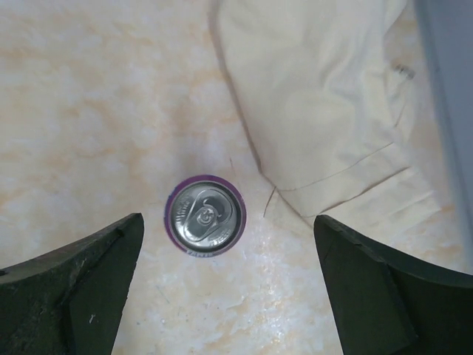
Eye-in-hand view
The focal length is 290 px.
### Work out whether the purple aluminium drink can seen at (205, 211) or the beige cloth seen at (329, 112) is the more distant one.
the beige cloth

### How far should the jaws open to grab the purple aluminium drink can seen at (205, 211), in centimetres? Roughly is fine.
6 cm

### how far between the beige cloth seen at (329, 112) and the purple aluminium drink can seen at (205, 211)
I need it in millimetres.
178 mm

